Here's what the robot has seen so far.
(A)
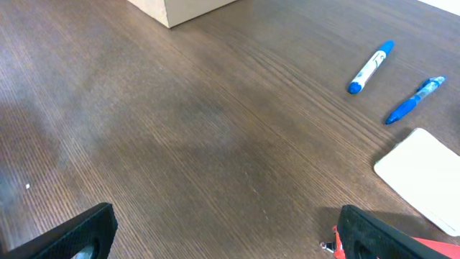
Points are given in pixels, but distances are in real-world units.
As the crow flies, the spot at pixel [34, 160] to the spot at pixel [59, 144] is 0.025 meters.
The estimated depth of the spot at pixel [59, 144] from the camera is 0.236 meters.
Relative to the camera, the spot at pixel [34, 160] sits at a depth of 0.224 meters.
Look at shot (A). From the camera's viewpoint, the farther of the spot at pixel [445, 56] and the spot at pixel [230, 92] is the spot at pixel [445, 56].
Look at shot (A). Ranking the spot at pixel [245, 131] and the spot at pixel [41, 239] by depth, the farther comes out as the spot at pixel [245, 131].
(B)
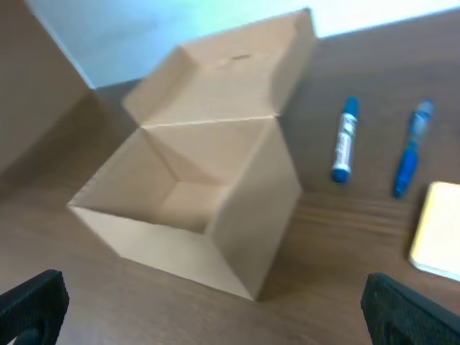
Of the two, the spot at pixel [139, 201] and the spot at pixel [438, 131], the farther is the spot at pixel [139, 201].
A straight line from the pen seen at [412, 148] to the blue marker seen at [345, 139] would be 0.067 meters long.
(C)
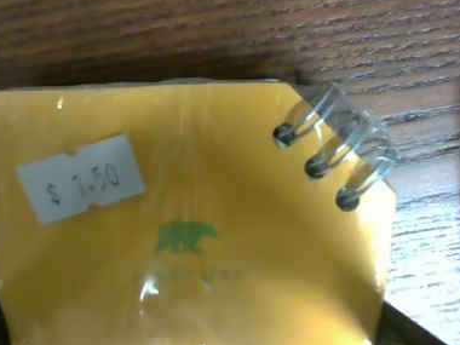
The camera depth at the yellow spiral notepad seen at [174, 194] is 0.070 meters.
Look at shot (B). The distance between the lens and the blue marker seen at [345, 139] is 0.355 meters.
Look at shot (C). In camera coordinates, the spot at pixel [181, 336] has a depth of 0.075 meters.
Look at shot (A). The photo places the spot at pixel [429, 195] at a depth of 0.207 meters.
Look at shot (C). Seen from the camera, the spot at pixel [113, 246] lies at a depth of 0.071 meters.
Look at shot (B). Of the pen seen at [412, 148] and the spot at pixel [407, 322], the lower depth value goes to the spot at pixel [407, 322].
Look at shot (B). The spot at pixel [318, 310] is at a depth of 0.250 meters.
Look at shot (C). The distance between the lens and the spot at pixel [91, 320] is 0.073 meters.
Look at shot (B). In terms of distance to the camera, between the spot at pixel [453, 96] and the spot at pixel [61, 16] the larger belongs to the spot at pixel [61, 16].
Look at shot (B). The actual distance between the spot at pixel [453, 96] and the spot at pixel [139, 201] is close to 0.388 meters.
